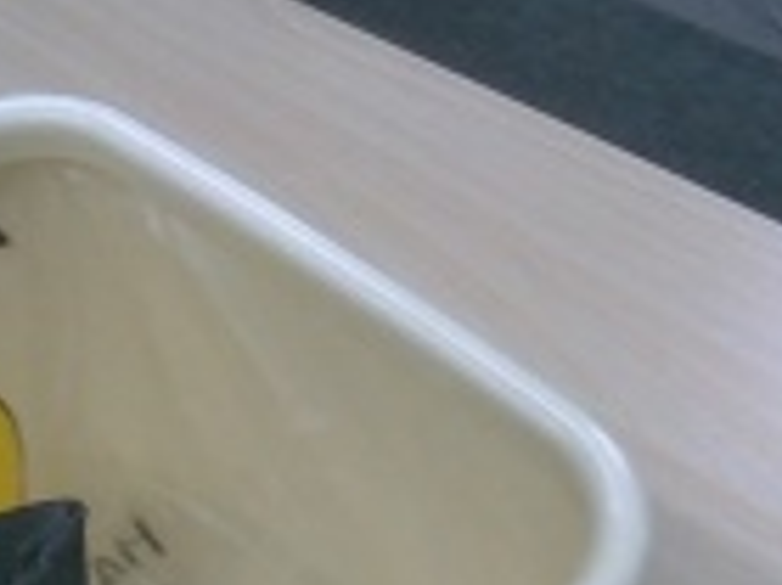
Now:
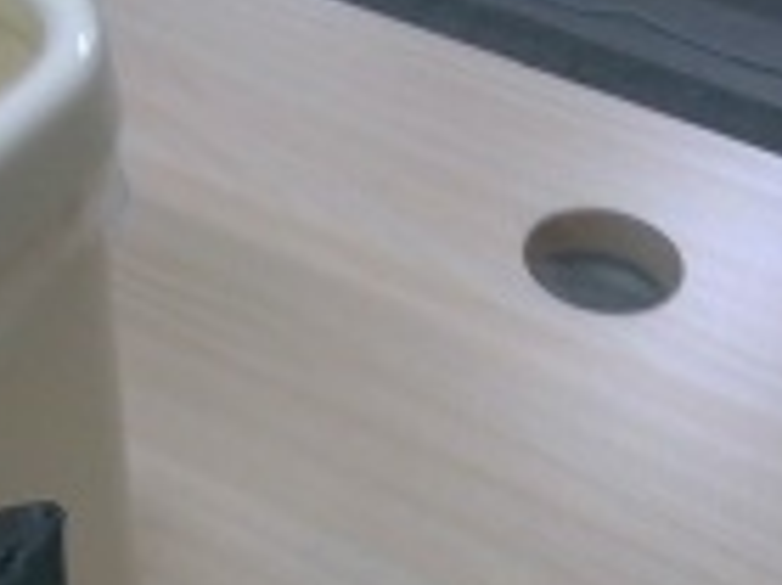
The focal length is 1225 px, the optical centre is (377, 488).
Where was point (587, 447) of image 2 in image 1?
out of view
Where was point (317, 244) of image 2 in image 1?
[668, 474]
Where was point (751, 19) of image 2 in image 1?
out of view
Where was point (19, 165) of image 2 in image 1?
out of view
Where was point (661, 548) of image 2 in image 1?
out of view
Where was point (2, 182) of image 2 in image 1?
out of view
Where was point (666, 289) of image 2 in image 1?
out of view
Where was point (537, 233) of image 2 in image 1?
out of view
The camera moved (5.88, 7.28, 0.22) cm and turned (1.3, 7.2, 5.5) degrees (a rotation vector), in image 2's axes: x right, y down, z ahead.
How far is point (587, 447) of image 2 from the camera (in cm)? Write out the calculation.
Same point in image 1: out of view, so can't triangulate
Depth ≈ 33.1 cm
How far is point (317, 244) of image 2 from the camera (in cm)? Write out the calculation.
Same point in image 1: (668, 474)
Lens distortion: small
Without the rotation = (668, 474) rotated by (-1.3, -7.2, -5.5) degrees = (508, 482)
Shift in y = 482 − 244 = 238 px
Pixels from centre = 482 − 488 = -6 px
Depth = (focal length × move down − pixels from centre × move ahead) / shift = (1225 × 7.28 − (-6) × 0.22) / 238 = (8918 − (-1.32)) / 238 = 8919.32 / 238 = 37.5 cm
